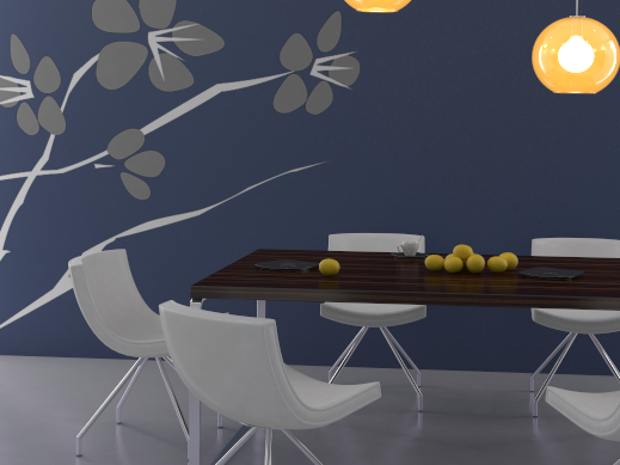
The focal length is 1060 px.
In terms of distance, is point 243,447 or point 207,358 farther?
point 243,447

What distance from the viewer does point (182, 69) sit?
606 cm

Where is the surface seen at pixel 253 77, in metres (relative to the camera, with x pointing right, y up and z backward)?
(-0.31, 0.88, -5.99)

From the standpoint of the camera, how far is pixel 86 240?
6.26m

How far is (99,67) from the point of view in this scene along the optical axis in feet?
20.1

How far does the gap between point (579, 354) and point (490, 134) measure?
1322mm

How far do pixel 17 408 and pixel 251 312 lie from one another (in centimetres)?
141

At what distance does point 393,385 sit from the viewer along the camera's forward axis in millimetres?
5648

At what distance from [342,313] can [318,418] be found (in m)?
1.70

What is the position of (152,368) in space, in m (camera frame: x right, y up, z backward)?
(-0.87, -0.75, -6.06)

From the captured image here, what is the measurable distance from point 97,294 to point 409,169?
2.00m

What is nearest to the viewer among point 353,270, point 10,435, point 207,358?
point 207,358

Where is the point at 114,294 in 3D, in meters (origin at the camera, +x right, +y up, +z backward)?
(-0.86, -0.27, -4.80)

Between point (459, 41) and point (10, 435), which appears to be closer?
point (10, 435)

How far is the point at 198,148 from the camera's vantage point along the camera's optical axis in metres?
6.09

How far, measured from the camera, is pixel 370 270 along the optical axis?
14.4 feet

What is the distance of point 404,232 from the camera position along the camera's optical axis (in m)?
5.93

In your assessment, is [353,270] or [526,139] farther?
[526,139]

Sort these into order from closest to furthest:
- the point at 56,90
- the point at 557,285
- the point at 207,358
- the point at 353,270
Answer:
1. the point at 207,358
2. the point at 557,285
3. the point at 353,270
4. the point at 56,90

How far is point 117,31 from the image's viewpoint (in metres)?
6.10

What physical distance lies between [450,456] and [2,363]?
2891 mm

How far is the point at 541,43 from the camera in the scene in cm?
414

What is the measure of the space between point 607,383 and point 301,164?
2070mm
